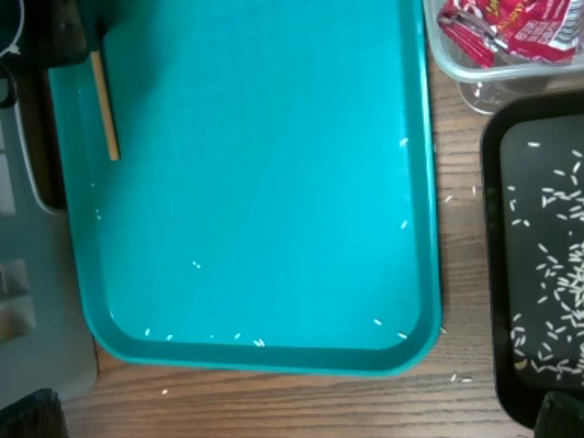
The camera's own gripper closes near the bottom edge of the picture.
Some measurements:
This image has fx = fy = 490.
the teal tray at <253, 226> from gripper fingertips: 11 in
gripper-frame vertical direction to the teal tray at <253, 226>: down
